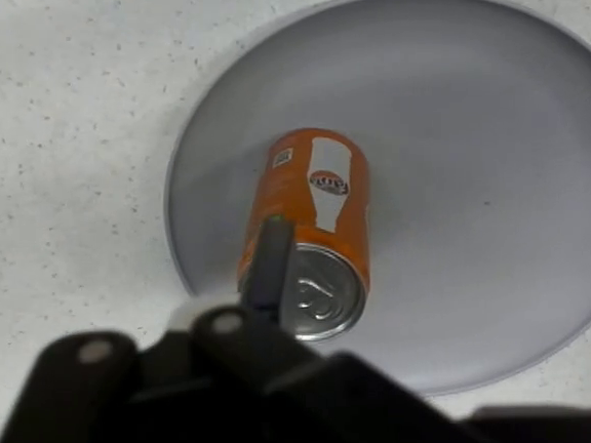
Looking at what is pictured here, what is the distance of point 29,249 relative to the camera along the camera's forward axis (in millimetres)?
445

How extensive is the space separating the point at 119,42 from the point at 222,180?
8.9cm

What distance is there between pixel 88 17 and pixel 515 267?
0.883 ft

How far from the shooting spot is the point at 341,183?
345 mm

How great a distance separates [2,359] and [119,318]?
84 millimetres

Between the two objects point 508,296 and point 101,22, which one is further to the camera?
point 508,296

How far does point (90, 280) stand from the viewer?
457 mm

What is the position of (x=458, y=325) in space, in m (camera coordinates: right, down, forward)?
(0.100, 0.064, 0.461)

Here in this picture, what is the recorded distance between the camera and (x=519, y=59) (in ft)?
1.18

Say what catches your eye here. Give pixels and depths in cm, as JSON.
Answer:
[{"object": "can", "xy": [320, 185], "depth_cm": 33.7}]

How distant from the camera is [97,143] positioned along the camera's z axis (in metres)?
0.40

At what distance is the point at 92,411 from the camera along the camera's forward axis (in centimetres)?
9.7

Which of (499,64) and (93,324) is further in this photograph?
(93,324)

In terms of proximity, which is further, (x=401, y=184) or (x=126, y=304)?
(x=126, y=304)

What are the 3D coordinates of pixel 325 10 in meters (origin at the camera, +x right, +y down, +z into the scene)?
(0.014, -0.100, 0.348)

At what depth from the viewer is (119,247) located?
0.44 metres

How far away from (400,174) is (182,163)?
116 millimetres

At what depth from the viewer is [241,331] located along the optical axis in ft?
0.37
